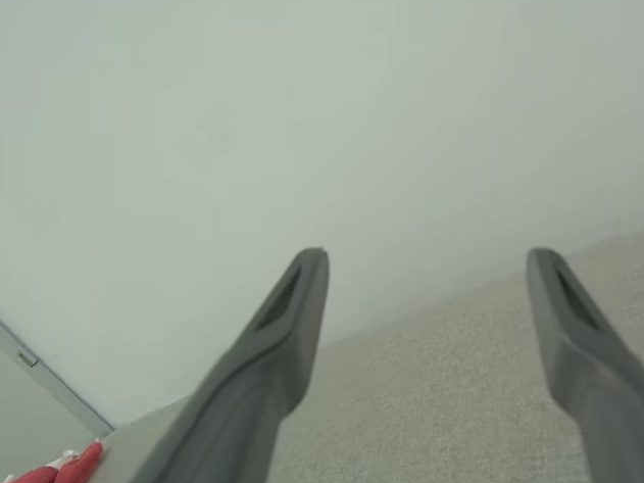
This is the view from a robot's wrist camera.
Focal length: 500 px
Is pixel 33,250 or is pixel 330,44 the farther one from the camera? pixel 33,250
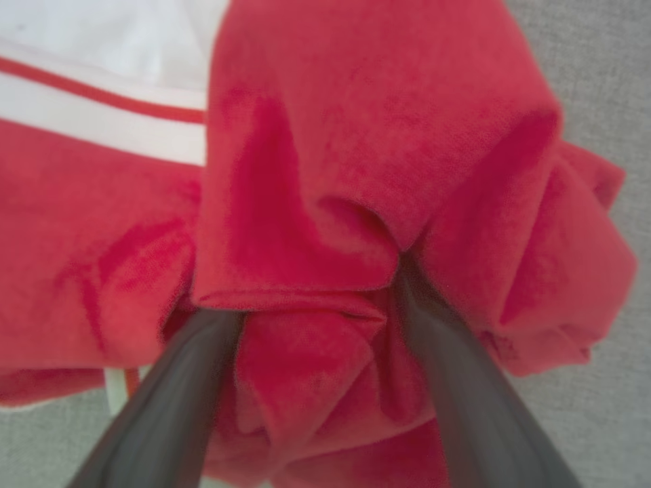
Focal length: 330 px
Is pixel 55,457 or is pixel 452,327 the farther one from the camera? pixel 55,457
